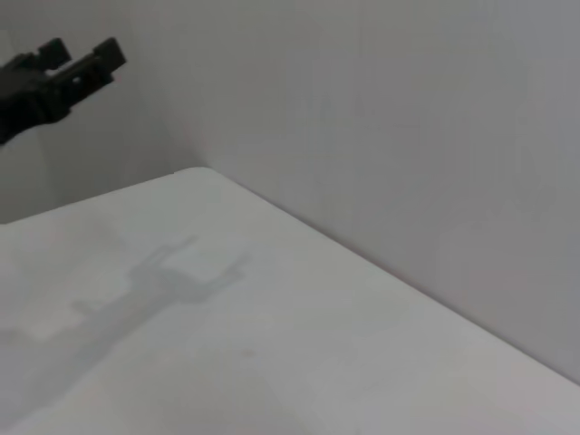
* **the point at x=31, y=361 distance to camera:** 17.3 inches.
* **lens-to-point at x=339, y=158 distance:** 21.5 inches.
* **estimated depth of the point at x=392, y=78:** 18.0 inches.
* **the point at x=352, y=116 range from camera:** 20.1 inches.
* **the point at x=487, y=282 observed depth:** 17.5 inches.
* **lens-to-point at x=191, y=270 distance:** 21.5 inches.
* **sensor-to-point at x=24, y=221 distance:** 24.8 inches.
